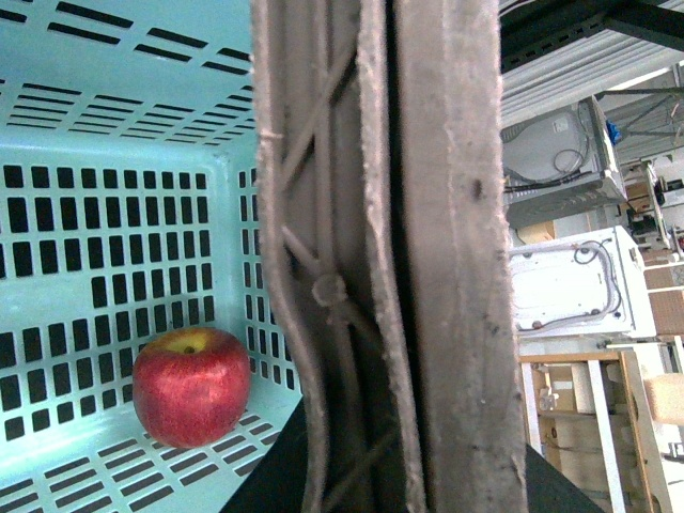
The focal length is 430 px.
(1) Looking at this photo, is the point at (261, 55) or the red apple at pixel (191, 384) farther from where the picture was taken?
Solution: I think the red apple at pixel (191, 384).
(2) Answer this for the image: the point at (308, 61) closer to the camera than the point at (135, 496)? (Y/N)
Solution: Y
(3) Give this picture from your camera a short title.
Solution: Apple in a slotted teal crate
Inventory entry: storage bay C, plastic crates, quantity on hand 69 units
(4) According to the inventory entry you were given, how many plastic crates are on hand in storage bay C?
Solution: The entry lists 69 units on hand.
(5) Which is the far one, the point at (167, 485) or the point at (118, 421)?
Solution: The point at (118, 421), I'd say.
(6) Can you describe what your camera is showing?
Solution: A red apple sits in a pale teal plastic crate with slotted sides, with a large grey gripper finger in the foreground and cluttered equipment and shelving off to the right.
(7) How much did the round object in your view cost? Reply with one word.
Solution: Unknown
